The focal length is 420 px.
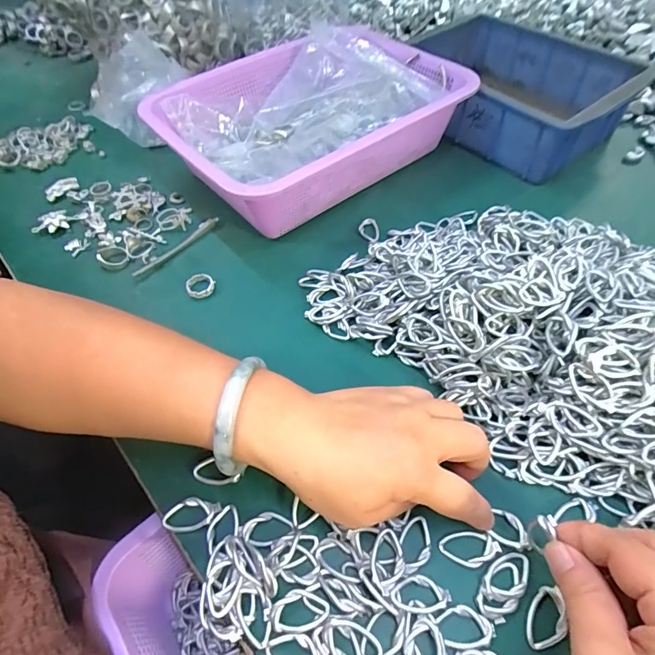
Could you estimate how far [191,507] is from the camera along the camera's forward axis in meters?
0.269

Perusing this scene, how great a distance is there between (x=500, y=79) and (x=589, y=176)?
20.8 centimetres

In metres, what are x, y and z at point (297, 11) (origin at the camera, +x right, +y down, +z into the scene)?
(-0.039, -0.414, 0.553)

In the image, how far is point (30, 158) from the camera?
1.651 ft

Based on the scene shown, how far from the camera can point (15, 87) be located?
65.8 cm

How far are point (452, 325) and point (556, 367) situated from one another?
0.072 m

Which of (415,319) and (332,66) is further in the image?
(332,66)

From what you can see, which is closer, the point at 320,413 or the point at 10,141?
the point at 320,413

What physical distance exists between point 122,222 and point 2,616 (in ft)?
1.179

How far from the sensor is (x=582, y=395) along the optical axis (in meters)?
0.262

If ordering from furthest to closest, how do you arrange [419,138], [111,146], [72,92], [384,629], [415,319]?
[72,92], [111,146], [419,138], [415,319], [384,629]

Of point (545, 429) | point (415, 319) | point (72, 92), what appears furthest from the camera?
point (72, 92)

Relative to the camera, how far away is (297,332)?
0.353 metres

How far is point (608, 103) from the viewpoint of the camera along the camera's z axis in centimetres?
41.5

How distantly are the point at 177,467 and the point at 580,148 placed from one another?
1.658 ft

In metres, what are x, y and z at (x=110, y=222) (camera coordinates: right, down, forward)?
(-0.224, -0.109, 0.435)

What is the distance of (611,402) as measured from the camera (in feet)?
0.837

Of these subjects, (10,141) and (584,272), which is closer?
(584,272)

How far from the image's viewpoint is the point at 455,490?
0.736 ft

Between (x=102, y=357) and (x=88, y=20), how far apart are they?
1.627ft

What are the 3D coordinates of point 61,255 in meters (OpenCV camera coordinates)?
(-0.265, -0.072, 0.420)

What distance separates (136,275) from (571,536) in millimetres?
378

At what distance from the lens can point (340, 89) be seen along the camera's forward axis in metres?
0.464
